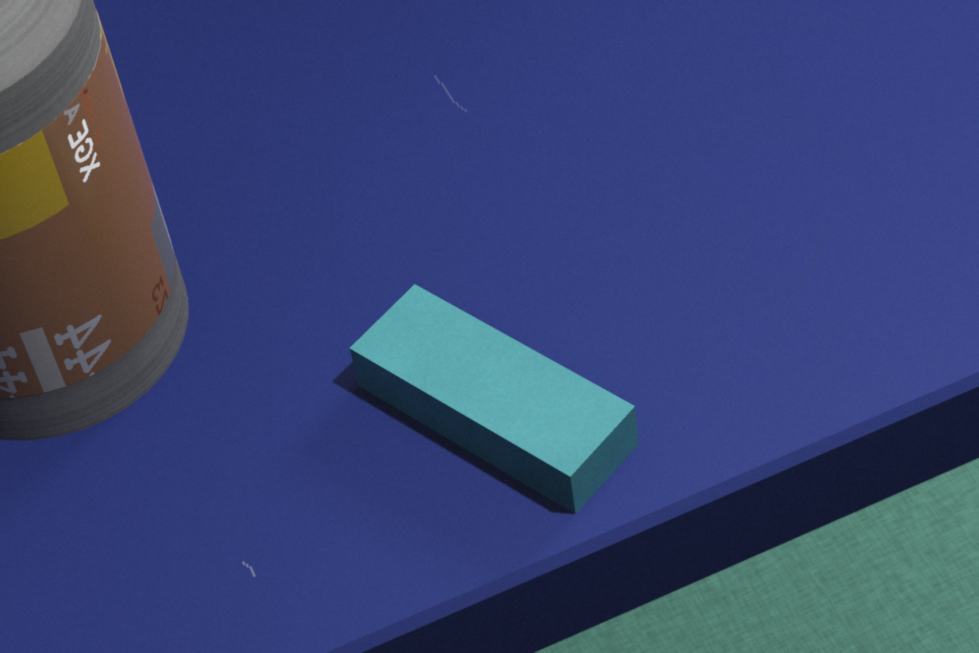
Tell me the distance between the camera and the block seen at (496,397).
Approx. 469 millimeters.

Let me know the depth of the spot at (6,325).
Approx. 464 millimeters.

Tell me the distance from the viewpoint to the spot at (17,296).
Approx. 458 millimeters.

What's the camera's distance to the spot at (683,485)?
Approx. 466 millimeters.

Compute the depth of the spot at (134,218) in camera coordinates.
Approx. 472 millimeters.

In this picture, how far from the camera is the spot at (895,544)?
Approx. 1457 millimeters.

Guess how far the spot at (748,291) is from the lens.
Approx. 497 millimeters.

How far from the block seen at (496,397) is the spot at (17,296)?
Approx. 98 millimeters.

